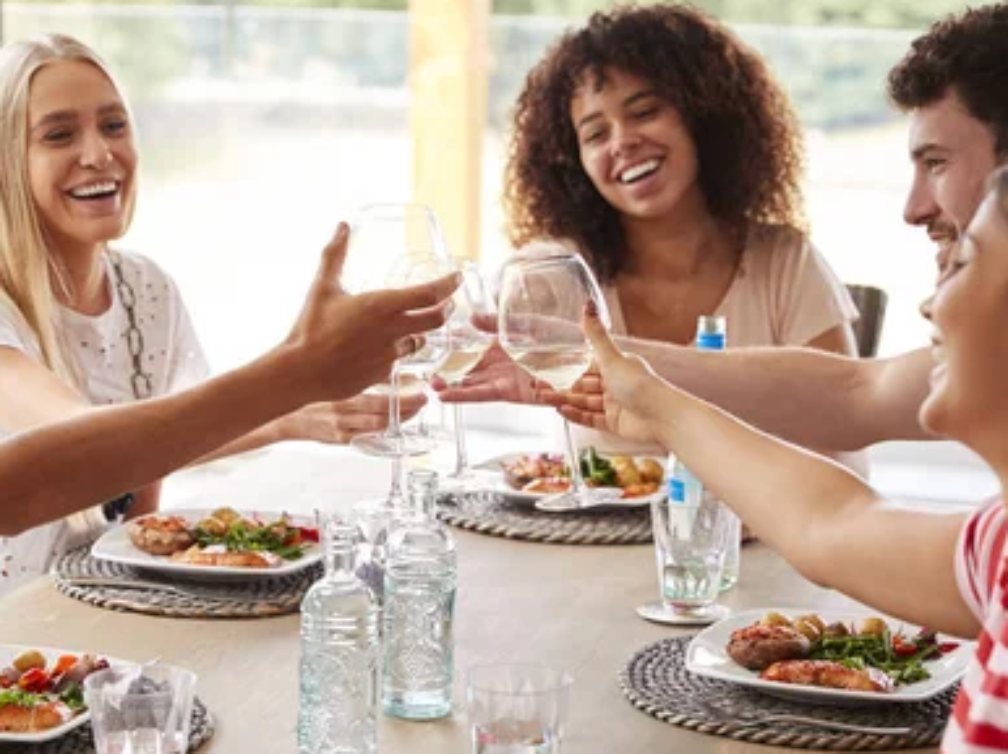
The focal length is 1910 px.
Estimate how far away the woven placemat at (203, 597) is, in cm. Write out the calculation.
Opposite edges: (52, 576), (305, 594)
Physical span: about 31.4 cm
Span in pixels = sqrt((305 - 52)^2 + (594 - 576)^2) = 254 px
Distance from the camera = focal length * physical span / span in pixels = 1910 * 31.4 / 254 = 236.1 cm
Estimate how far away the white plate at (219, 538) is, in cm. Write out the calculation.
Opposite edges: (93, 542), (320, 542)
Physical span: about 29.0 cm
Span in pixels = 320 - 93 = 227 px
Distance from the camera = focal length * physical span / span in pixels = 1910 * 29.0 / 227 = 244.0 cm
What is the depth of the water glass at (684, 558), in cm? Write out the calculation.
Opposite edges: (702, 491), (694, 626)
Physical span: about 16.6 cm
Span in pixels = sqrt((702 - 694)^2 + (626 - 491)^2) = 135 px
Distance from the camera = focal length * physical span / span in pixels = 1910 * 16.6 / 135 = 234.9 cm
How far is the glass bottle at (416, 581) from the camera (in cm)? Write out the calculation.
Opposite edges: (419, 470), (419, 721)
Physical span: about 25.4 cm
Span in pixels = 721 - 470 = 251 px
Distance from the camera = focal length * physical span / span in pixels = 1910 * 25.4 / 251 = 193.3 cm
